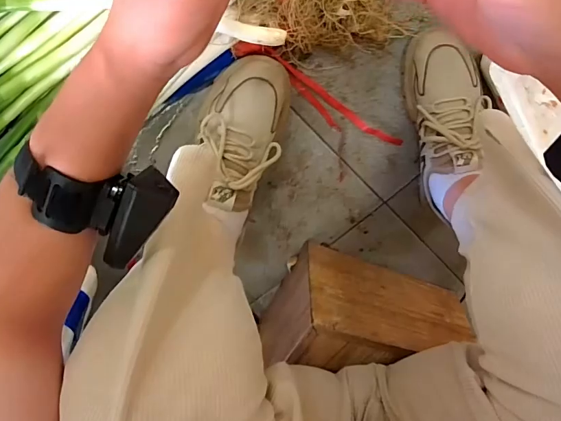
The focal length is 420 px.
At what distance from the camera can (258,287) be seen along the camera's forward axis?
28.80 inches

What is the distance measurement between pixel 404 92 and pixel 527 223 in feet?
0.953

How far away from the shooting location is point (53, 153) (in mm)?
220

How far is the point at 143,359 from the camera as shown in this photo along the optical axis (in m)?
0.233

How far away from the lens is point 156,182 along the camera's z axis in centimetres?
26.1

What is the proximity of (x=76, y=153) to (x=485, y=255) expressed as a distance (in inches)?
12.99

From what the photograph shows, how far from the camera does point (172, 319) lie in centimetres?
26.7

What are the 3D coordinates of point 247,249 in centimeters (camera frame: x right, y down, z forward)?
(-5.5, 6.5, 70.1)

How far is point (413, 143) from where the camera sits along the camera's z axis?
584 millimetres

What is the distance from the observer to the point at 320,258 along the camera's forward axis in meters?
0.628

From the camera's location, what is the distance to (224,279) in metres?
0.368

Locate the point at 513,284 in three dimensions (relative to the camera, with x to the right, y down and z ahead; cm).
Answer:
(17.9, 6.2, 29.1)

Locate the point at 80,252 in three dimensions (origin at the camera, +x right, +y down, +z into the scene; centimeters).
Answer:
(-13.6, 3.1, 26.5)

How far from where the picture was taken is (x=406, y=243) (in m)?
0.667
